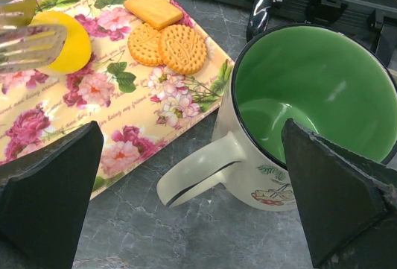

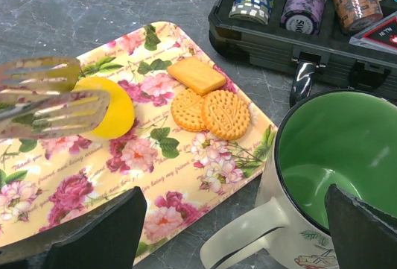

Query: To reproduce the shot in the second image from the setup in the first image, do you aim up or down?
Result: Up.
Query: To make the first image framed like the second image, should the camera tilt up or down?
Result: Up.
